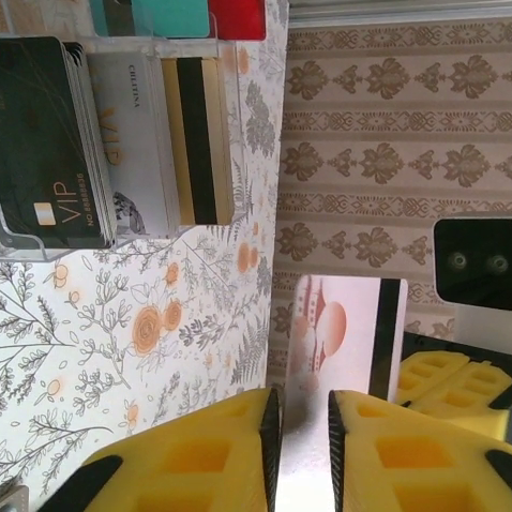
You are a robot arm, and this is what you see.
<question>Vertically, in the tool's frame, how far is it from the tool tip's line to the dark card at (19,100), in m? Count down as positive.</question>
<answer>-0.055</answer>
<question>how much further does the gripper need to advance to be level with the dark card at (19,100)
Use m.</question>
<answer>0.117</answer>
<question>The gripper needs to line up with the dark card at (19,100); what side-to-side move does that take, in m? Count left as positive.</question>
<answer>+0.120</answer>
